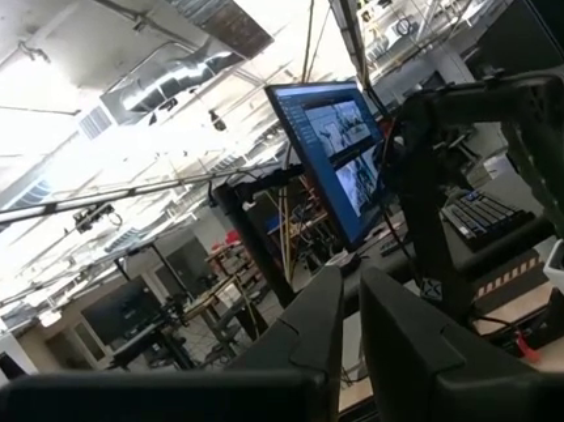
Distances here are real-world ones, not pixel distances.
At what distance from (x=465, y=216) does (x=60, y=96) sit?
3399mm

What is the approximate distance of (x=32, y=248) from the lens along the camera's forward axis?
177.55 inches

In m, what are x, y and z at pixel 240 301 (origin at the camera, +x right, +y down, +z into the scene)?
(-0.445, 0.976, 4.627)

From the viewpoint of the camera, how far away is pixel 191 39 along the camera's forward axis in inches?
155.79

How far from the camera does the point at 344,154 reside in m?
1.101

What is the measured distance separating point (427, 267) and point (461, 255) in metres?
0.416

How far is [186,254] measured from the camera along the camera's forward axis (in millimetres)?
4904

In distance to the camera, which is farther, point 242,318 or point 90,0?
point 242,318

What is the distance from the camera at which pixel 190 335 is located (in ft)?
14.544

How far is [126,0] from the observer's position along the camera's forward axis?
3023 millimetres

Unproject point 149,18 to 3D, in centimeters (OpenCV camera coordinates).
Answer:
(-102.4, -149.8, 335.8)

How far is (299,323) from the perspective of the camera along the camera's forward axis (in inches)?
2.87

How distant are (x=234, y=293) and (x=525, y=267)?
4.060m

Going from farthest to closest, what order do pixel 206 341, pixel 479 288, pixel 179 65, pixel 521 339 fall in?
pixel 206 341
pixel 179 65
pixel 479 288
pixel 521 339

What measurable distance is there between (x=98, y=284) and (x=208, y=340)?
135.4 centimetres

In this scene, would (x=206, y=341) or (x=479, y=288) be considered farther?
(x=206, y=341)

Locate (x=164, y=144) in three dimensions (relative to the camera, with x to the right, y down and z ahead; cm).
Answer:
(-130.5, -74.5, 482.6)

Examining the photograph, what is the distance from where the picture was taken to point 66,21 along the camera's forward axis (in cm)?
284.9

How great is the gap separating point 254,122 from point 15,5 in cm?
271.3

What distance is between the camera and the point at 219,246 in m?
5.010

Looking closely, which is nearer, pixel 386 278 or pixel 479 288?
pixel 386 278

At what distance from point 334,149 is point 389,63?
13.580ft

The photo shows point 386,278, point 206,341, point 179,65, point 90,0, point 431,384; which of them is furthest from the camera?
point 206,341
